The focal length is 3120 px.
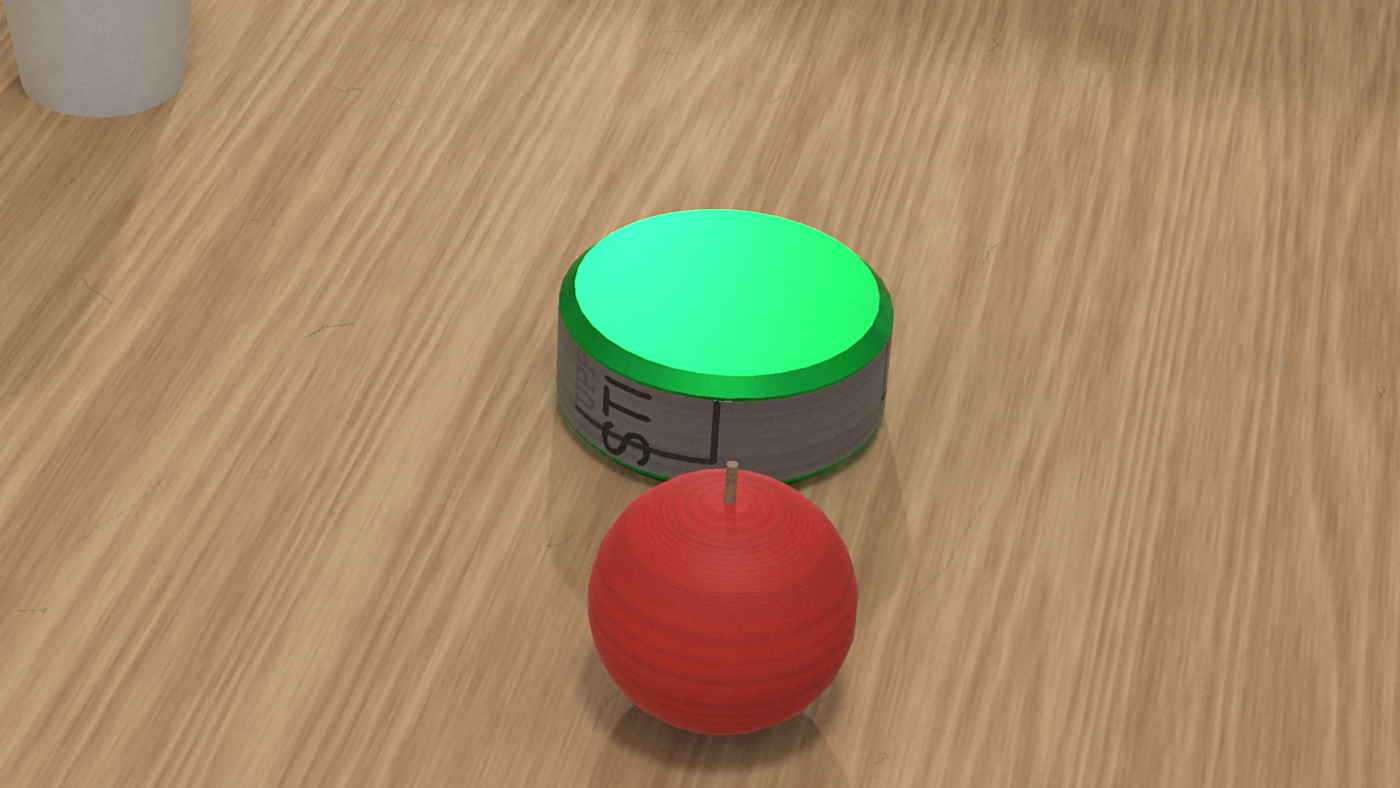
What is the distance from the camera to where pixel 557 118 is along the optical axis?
3.037 ft

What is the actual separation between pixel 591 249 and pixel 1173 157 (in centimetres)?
21.1

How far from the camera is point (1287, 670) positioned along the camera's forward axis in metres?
0.730

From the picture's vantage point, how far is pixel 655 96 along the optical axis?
3.082 feet

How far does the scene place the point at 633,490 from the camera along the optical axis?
776 mm

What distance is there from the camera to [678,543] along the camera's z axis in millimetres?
673

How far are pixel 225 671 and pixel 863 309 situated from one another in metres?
0.186

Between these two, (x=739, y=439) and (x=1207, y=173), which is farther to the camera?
(x=1207, y=173)

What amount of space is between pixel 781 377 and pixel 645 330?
37 millimetres

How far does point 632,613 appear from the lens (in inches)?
26.51

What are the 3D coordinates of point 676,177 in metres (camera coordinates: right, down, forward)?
(-0.007, -0.062, 0.901)

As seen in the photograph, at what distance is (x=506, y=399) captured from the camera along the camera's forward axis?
80.5 centimetres

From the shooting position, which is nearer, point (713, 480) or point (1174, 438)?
point (713, 480)

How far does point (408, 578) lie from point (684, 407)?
0.079 metres

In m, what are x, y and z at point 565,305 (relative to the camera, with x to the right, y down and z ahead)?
(-0.034, -0.022, 0.784)

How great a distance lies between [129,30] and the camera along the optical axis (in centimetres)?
89.6

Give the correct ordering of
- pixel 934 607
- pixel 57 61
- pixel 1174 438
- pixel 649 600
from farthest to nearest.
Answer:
pixel 57 61 → pixel 1174 438 → pixel 934 607 → pixel 649 600
